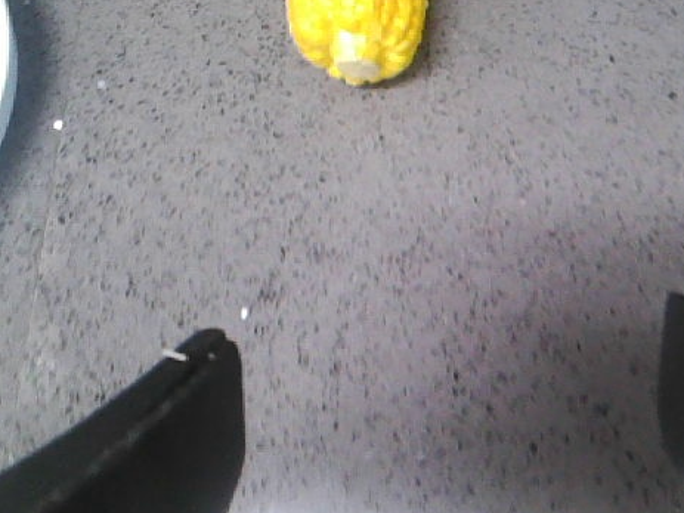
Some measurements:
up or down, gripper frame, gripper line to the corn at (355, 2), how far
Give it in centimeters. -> Up by 4.0 cm
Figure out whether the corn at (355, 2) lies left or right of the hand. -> Left
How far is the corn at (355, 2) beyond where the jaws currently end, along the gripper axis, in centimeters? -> ~15.7 cm
